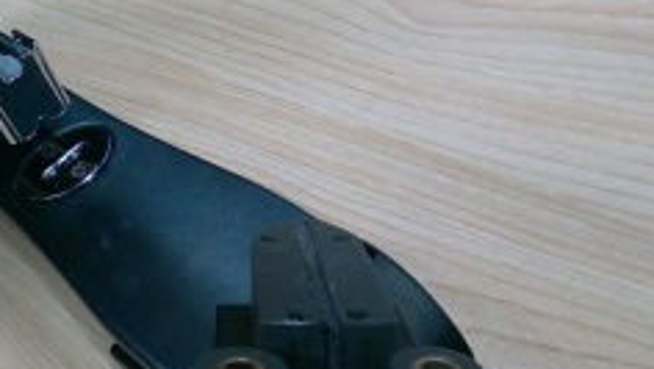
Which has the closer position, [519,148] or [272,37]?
[519,148]

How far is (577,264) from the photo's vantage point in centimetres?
13.1

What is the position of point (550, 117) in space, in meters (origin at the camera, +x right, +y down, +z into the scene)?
(0.055, -0.016, 0.161)

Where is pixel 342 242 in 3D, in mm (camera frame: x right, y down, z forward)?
(2, 9, 90)

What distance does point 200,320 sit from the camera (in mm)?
104

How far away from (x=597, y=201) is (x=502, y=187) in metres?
0.020

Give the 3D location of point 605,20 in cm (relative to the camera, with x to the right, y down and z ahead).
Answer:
(7.7, -4.5, 18.4)

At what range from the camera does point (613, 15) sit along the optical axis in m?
0.186

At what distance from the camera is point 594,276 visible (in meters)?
0.129

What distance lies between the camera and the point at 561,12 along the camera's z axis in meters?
0.190

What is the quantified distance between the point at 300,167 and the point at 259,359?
0.328 feet

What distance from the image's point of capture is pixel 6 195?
0.145 m

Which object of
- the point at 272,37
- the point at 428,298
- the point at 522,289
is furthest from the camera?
the point at 272,37

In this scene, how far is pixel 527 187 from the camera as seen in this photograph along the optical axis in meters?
0.147

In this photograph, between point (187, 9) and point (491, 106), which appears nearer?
point (491, 106)

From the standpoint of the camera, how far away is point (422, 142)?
16.1 centimetres

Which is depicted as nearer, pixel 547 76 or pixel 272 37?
pixel 547 76

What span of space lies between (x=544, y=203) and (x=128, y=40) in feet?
0.495

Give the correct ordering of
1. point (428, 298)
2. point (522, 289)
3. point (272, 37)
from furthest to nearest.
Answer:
point (272, 37) → point (522, 289) → point (428, 298)

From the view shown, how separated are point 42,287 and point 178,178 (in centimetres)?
4.5

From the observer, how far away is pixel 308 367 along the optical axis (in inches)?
2.74

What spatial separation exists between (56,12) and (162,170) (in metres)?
0.132

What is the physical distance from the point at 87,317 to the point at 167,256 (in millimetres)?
29
